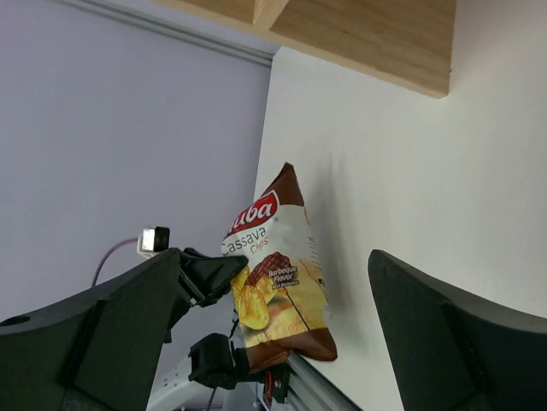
The brown-and-white Chuba chips bag at (278, 265) is it farther from camera than the wooden shelf at (359, 34)? Format: JSON
Answer: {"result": true}
What's the depth to pixel (522, 31)? Measure in centimetres. Format: JSON
Answer: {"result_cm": 28.1}
camera to pixel (441, 224) distance pls
Measure in centimetres. Format: JSON
Answer: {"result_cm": 33.0}
Check whether the distance from the camera to pixel (341, 199) is below 70 centimeters. Format: JSON
Answer: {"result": true}
Looking at this photo, what's the depth of pixel (393, 384)? Measure in centimetres. Format: JSON
Answer: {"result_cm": 35.7}
How far away from the viewer does pixel (450, 77) sit? Measure in centimetres. Format: JSON
Answer: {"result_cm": 34.5}
How far does the camera sit from pixel (98, 153)? Measure in centimetres. Format: JSON
Answer: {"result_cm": 83.8}
